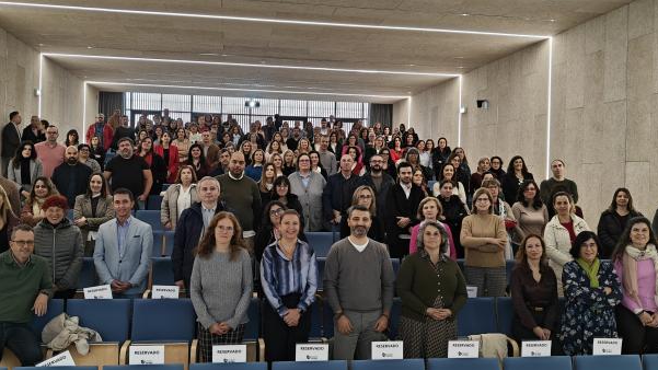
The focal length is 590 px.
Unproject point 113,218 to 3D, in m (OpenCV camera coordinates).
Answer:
(-1.76, 0.27, 4.78)

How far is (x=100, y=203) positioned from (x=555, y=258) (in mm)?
3800

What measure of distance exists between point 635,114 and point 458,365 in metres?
5.61

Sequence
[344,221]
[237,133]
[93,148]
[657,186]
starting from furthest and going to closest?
1. [237,133]
2. [93,148]
3. [657,186]
4. [344,221]

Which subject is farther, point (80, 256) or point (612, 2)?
point (612, 2)

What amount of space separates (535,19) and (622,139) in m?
2.11

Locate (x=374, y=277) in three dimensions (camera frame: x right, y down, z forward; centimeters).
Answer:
(29, 59, 381)

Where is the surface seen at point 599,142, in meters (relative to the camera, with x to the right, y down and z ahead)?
(3.81, -0.60, 8.45)

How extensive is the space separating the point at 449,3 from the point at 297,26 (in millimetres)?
2503

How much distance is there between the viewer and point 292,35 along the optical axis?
32.4ft

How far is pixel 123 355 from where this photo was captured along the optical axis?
149 inches

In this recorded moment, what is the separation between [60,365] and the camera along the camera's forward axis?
3.14 metres

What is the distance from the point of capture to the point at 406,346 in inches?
153

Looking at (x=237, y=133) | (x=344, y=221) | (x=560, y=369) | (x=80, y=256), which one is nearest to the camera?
(x=560, y=369)

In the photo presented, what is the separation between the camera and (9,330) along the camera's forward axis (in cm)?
364

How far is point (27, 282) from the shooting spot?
373 cm

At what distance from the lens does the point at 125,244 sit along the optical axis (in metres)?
4.35

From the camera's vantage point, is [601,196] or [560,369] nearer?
[560,369]

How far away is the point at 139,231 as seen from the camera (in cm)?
437

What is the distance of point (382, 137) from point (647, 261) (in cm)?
563

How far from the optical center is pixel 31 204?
4912mm

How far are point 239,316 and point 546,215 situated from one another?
331 cm

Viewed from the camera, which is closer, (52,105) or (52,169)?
(52,169)
